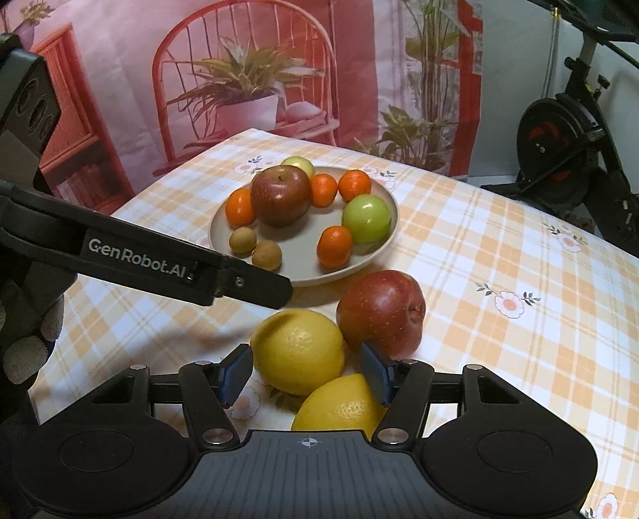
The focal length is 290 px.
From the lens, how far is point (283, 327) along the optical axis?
0.174 metres

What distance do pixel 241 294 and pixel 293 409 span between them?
0.099 metres

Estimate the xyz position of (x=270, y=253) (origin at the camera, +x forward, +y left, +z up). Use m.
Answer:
(0.261, 0.031, 0.022)

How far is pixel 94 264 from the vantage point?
7.5 centimetres

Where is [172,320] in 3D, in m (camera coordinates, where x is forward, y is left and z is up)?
(0.257, 0.124, -0.039)

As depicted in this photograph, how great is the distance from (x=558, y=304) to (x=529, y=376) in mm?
95

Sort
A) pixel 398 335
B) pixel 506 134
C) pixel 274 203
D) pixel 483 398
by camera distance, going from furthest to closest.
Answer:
1. pixel 506 134
2. pixel 274 203
3. pixel 398 335
4. pixel 483 398

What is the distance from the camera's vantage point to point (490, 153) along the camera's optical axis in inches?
45.73

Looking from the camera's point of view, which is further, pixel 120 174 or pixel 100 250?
pixel 120 174

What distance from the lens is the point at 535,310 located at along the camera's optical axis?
0.212 metres

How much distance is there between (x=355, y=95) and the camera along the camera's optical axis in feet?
2.088

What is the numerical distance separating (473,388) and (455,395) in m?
0.014

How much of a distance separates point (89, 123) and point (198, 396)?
0.694m

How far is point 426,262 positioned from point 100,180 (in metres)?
0.702

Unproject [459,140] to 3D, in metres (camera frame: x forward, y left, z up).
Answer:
(0.795, -0.497, 0.446)

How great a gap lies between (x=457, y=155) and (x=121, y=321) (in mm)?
1009

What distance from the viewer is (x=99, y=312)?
0.274m

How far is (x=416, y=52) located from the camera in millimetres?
572

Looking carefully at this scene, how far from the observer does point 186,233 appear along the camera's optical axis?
34.6 cm

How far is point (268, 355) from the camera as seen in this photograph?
0.170 metres

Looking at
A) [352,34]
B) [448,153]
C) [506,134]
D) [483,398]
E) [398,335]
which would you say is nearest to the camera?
[483,398]

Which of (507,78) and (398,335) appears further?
(507,78)

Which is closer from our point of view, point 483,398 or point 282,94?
point 483,398
